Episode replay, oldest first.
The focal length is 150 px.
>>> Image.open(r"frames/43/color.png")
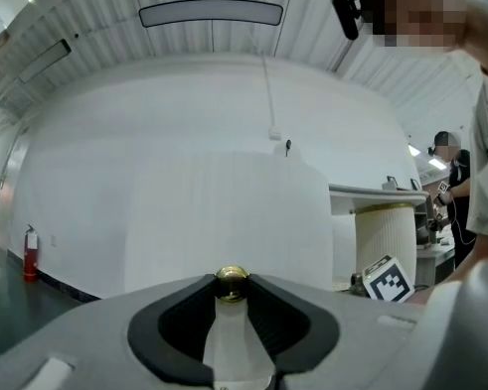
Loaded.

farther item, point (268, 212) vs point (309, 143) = point (309, 143)
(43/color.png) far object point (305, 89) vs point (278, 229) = point (305, 89)
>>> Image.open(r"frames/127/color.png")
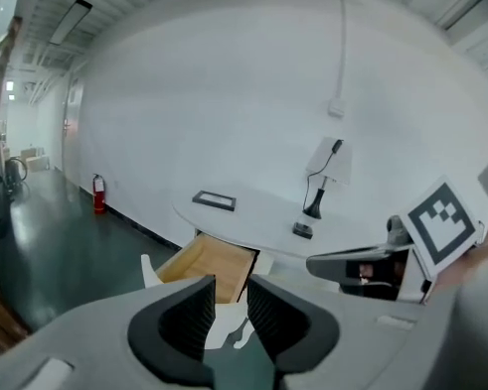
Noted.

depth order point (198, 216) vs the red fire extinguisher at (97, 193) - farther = the red fire extinguisher at (97, 193)
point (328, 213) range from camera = 32.6 inches
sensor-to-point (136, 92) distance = 40.2 inches
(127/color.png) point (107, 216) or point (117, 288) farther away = point (107, 216)
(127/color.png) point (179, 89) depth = 36.4 inches
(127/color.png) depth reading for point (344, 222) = 29.3 inches
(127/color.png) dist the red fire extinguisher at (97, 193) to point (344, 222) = 89.4 inches
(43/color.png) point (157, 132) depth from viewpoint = 39.1 inches
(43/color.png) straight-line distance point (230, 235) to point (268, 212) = 1.6 inches
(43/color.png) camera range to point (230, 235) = 4.9 inches
